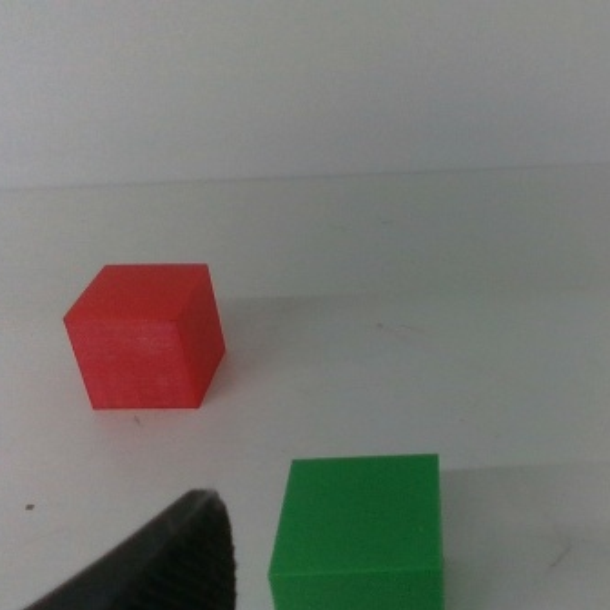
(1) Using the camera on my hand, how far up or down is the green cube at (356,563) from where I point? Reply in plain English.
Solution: In the tool frame, the up-or-down offset from the tool line to the green cube at (356,563) is 72 mm down.
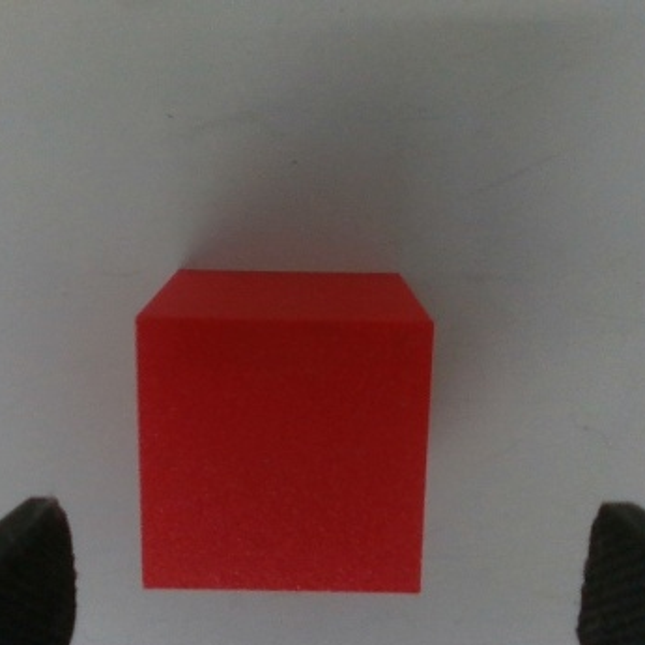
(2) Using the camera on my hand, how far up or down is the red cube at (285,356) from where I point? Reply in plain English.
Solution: In the tool frame, the up-or-down offset from the tool line to the red cube at (285,356) is 22 mm up.
